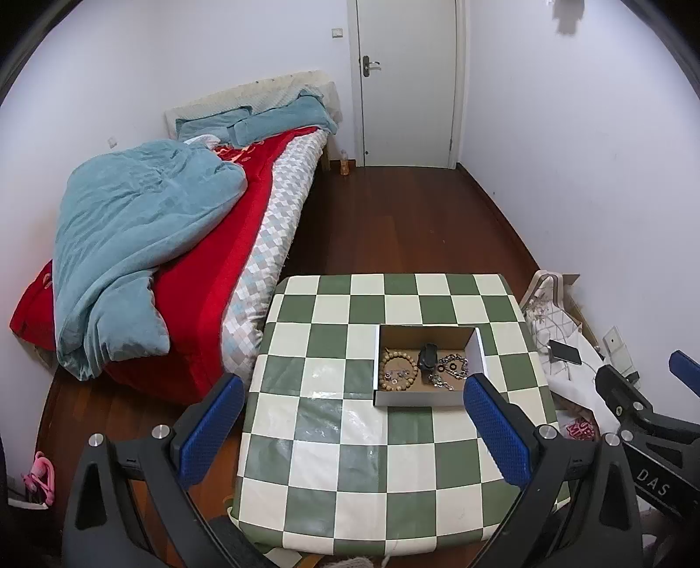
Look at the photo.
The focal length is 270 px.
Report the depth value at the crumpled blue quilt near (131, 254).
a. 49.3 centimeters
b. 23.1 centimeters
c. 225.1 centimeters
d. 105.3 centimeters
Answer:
a.
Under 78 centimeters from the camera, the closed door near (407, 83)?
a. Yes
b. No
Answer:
b.
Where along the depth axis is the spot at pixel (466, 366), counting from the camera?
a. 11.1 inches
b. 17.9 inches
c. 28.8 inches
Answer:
b.
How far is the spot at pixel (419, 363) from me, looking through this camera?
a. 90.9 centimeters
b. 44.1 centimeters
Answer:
b.
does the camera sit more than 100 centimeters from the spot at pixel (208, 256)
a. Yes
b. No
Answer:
b.
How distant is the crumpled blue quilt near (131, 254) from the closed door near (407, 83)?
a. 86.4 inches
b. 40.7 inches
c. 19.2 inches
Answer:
a.
